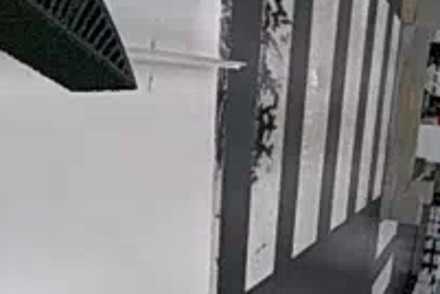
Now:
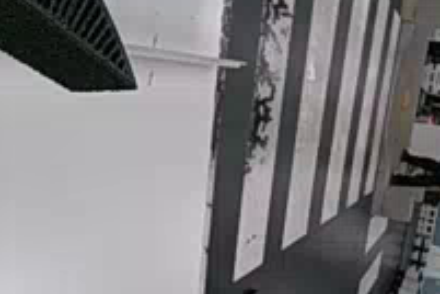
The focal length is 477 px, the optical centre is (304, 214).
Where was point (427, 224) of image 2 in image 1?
[438, 226]
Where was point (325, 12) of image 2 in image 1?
[324, 18]
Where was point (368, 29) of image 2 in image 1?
[369, 33]
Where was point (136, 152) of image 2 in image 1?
[139, 158]
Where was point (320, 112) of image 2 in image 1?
[324, 118]
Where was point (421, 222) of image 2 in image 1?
[431, 224]
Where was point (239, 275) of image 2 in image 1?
[251, 285]
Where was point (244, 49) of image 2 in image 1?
[244, 55]
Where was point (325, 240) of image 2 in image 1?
[335, 246]
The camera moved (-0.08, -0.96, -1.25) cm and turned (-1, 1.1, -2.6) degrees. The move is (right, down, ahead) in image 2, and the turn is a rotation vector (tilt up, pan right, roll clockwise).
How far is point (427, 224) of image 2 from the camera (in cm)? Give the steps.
Same point in image 1: (438, 226)
Lens distortion: small
With the camera's turn undone = (438, 226) rotated by (1, -1.1, 2.6) degrees = (428, 223)
Disparity in x = 428 − 427 = 1 px, too small to triangulate
Depth ≈ 1304.4 cm
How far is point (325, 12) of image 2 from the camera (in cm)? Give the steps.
Same point in image 1: (324, 18)
Lens distortion: small
With the camera's turn undone = (324, 18) rotated by (1, -1.1, 2.6) degrees = (324, 9)
Disparity in y = 9 − 12 = -3 px, too small to triangulate
Depth ≈ 324.7 cm
